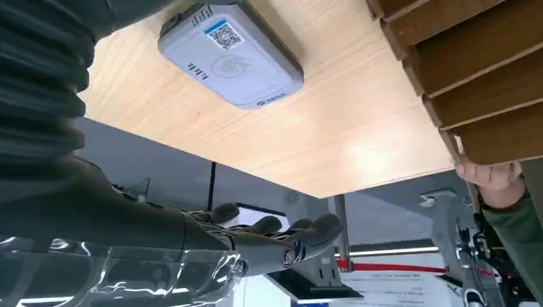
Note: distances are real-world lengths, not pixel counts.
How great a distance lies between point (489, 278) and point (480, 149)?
2.490 m

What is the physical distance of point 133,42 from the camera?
0.263 m

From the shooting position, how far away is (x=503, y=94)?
151 mm

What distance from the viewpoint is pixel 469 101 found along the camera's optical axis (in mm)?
162

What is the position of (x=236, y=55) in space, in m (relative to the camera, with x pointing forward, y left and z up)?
(0.248, 0.031, 0.087)

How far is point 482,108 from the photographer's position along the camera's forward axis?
0.156 meters

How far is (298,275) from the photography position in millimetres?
1460

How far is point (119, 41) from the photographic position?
261 mm

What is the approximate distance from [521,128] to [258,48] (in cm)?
19.2

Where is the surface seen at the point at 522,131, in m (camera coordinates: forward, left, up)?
(0.162, -0.147, 0.013)

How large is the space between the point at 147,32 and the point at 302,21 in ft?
0.461

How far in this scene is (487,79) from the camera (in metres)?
0.158

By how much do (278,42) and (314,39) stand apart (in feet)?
0.121

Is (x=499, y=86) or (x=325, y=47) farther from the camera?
(x=325, y=47)

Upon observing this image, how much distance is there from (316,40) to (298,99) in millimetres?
91

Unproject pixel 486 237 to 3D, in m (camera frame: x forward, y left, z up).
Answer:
(2.028, -1.589, -0.618)

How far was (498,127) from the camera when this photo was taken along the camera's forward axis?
6.67 inches

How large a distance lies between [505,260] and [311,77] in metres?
2.439

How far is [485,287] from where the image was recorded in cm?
196.8

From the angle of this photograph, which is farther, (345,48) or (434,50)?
(345,48)

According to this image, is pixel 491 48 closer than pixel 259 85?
Yes
